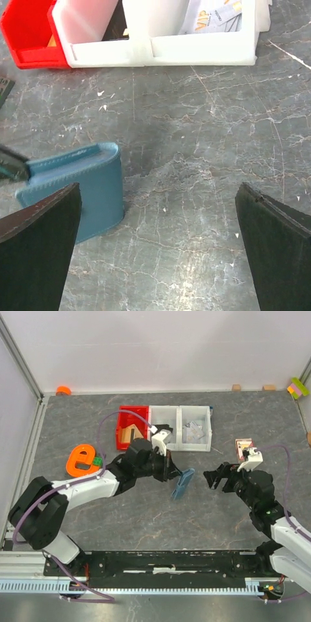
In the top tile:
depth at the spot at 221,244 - 23.4 centimeters
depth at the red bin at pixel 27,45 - 43.3 centimeters
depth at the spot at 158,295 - 24.6 centimeters
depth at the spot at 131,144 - 31.6 centimeters
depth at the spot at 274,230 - 9.7 centimeters
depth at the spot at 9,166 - 19.5 centimeters
